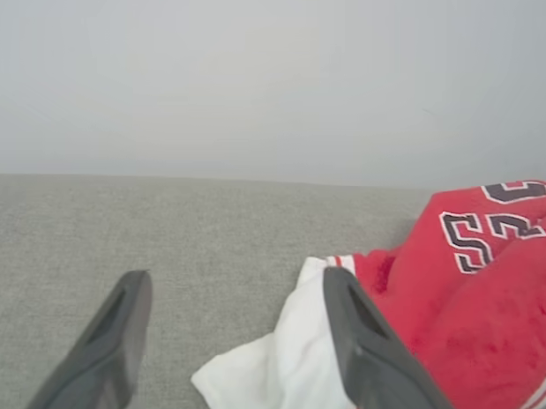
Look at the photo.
1. Can you tell how much farther the camera is from the surface at (332, 216) than from the surface at (205, 360)?
1) 6.8 cm
2) 11.6 cm
2
2. Estimate the distance between the camera and the surface at (90, 184).
1) 37.3 cm
2) 17.3 cm
1
3. Judge whether the surface at (2, 340) lies more than 10 cm away from the camera.
1) Yes
2) No
1
4. What's the depth of the surface at (512, 73) in this frame?
1) 27.2 cm
2) 57.6 cm
2
5. What's the camera's distance to the surface at (351, 73)?
1) 34.2 cm
2) 53.5 cm
2
